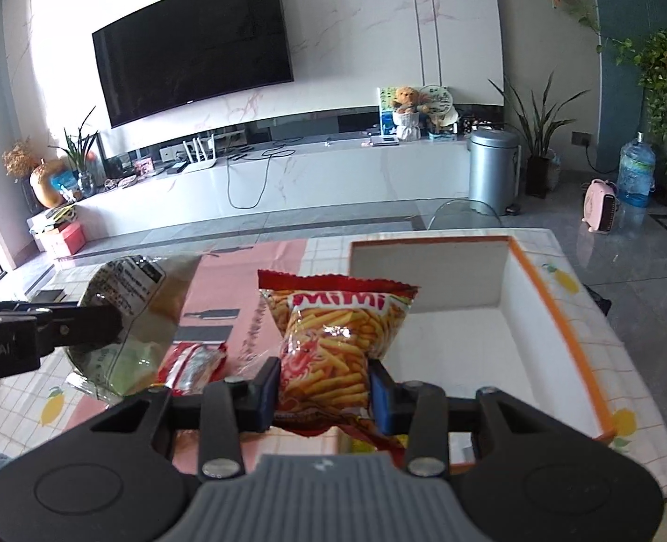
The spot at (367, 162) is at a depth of 1.75 m.
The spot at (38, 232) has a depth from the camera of 1.79 m.
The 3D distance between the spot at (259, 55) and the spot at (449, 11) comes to 1.07 m.
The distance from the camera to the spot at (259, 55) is 1.57 m.
